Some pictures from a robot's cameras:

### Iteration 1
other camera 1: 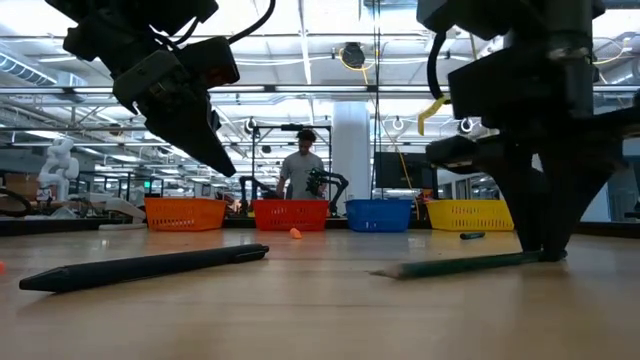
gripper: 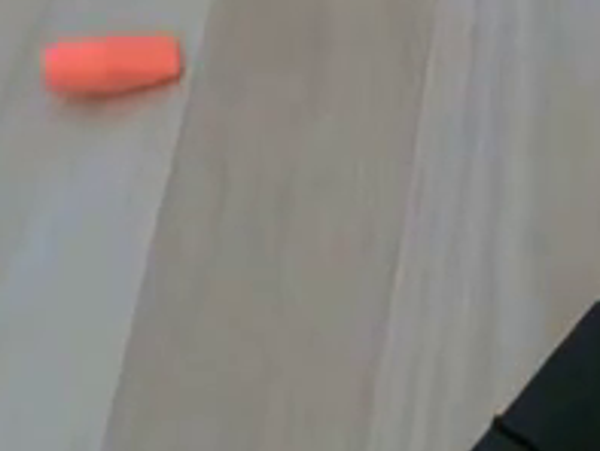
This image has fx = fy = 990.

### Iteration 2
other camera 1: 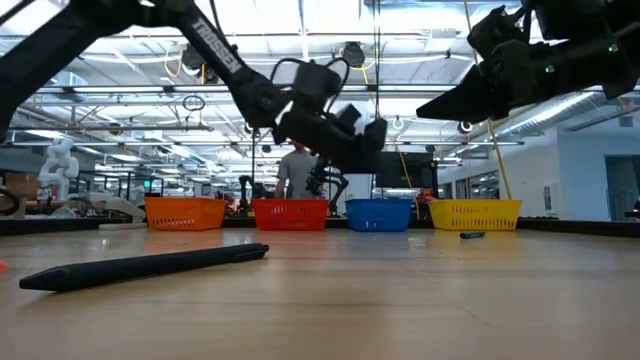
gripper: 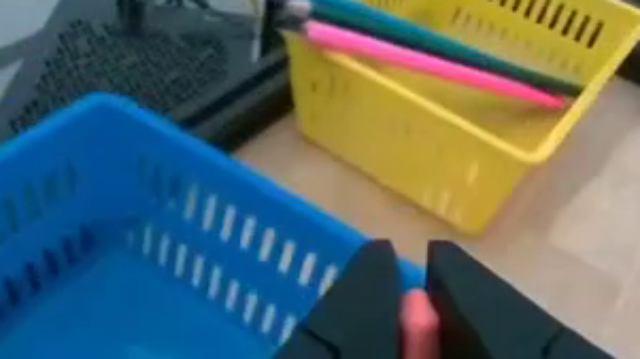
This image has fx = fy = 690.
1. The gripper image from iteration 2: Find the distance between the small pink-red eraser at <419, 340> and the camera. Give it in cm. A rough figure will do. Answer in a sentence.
The camera is separated from the small pink-red eraser at <419, 340> by 8 centimeters.
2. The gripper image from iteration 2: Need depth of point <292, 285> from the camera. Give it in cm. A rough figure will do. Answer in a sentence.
Measured from the camera, point <292, 285> is 20 centimeters away.
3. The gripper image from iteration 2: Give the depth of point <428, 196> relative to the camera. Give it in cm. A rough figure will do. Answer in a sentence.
Point <428, 196> lies at roughly 26 centimeters from the camera.
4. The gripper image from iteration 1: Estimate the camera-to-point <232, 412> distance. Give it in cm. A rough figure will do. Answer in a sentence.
The range from the camera to point <232, 412> is 19 centimeters.
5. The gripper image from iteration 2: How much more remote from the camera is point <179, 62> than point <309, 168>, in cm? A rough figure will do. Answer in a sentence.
The distance from the camera to point <179, 62> exceeds that to point <309, 168> by 49 centimeters.
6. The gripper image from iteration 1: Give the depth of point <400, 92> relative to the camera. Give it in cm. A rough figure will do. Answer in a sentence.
Looking through the camera, point <400, 92> is about 20 centimeters away.
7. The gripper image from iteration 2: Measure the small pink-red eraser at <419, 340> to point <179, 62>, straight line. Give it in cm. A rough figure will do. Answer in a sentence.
Measured point to point, the small pink-red eraser at <419, 340> and point <179, 62> are 73 centimeters apart.
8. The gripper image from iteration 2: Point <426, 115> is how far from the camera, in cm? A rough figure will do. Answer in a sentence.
The camera is separated from point <426, 115> by 23 centimeters.
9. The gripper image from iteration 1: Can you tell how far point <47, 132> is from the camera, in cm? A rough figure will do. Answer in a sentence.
The estimated depth of point <47, 132> from the camera is 21 centimeters.
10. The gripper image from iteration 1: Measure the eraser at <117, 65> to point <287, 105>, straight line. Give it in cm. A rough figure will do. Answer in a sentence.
A straight line from the eraser at <117, 65> to point <287, 105> would be 3 centimeters long.
